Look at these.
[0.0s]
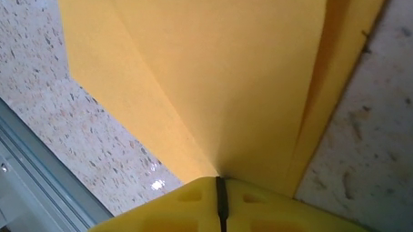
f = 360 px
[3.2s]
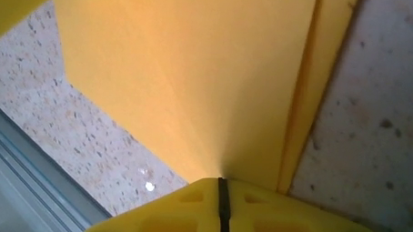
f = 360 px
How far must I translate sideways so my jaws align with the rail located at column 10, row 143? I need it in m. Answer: left: 0.163
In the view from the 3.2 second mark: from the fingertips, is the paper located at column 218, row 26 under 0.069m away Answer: Yes
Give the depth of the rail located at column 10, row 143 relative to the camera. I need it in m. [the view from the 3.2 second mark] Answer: 0.271
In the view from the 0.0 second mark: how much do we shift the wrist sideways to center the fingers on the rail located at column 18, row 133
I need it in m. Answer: left: 0.159
